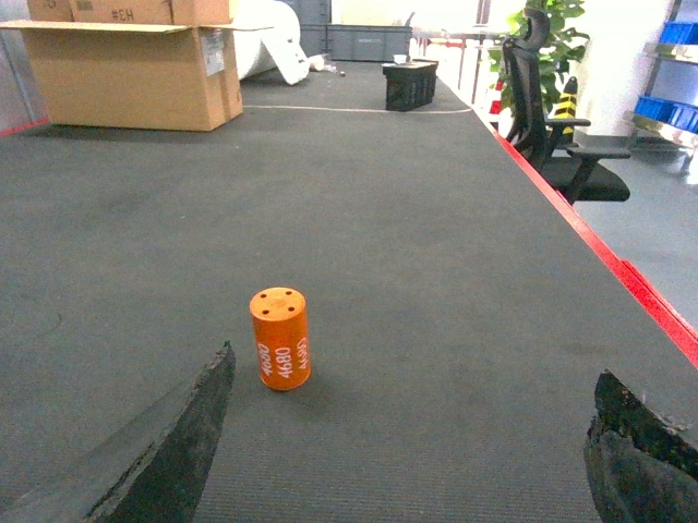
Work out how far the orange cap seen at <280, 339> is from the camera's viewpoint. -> 35cm.
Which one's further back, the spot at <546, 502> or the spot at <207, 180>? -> The spot at <207, 180>.
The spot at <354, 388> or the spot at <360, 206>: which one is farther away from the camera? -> The spot at <360, 206>.
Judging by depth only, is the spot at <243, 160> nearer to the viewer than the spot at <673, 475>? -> No.
